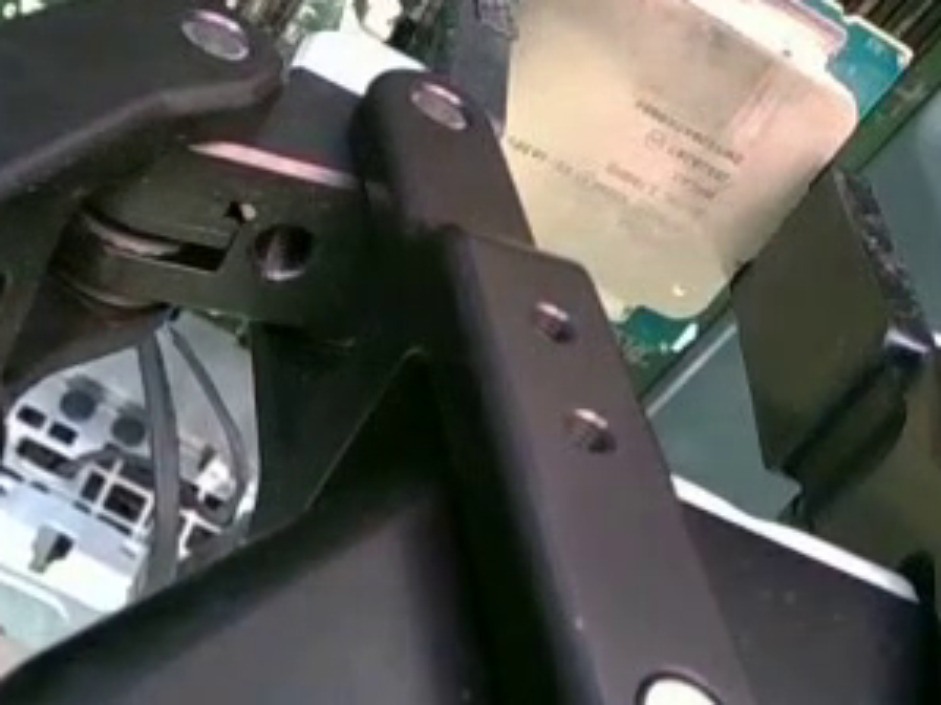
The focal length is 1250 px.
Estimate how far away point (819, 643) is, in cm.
8.6
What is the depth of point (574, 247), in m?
0.160
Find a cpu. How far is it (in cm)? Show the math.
Position in the image: (687, 121)
Opposite edges: (517, 29), (794, 203)
Size in pixels = √((794 − 517)² + (203 − 29)²) = 327 px
Actual size ≈ 4.1 cm
Depth = focal length × actual size / size in pixels = 1250 × 4.1 / 327 = 15.7 cm
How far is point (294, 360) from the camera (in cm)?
11.0
